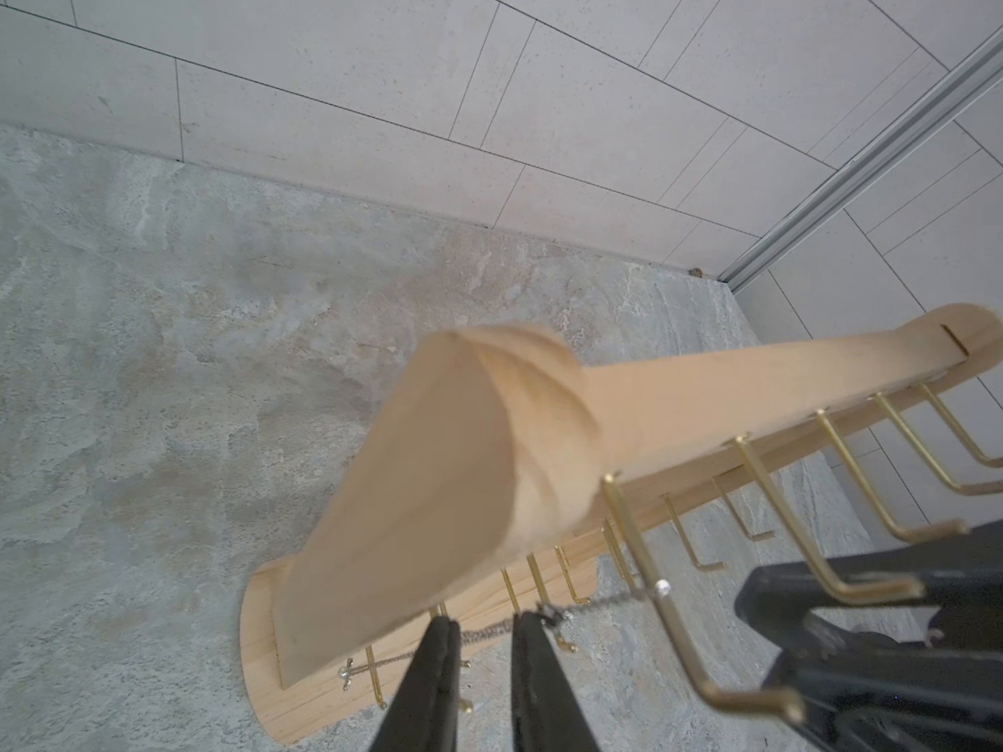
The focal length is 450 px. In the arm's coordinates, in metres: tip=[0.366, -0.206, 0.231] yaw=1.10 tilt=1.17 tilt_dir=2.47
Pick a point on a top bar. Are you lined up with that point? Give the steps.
Top bar: pixel (770, 383)
Where the gripper would land if it went straight down: (322, 695)
Offset right in the image: about 0.042 m
Offset up in the image: about 0.038 m
Image right, in the arm's axes = (cos(yaw), sin(yaw)) = (cos(1.10), sin(1.10)) = (0.454, 0.891)
Image up, in the arm's axes = (-sin(yaw), cos(yaw)) = (-0.891, 0.454)
Move = offset right * image right + offset up * image up = 0.042 * (0.454, 0.891) + 0.038 * (-0.891, 0.454) = (-0.015, 0.055) m
Target = tip + move = (0.366, -0.206) + (-0.015, 0.055) = (0.351, -0.151) m
Distance to move = sqrt((-0.015)^2 + 0.055^2) = 0.057 m
Lined up (within 0.02 m)? 0.057 >= 0.02, so no
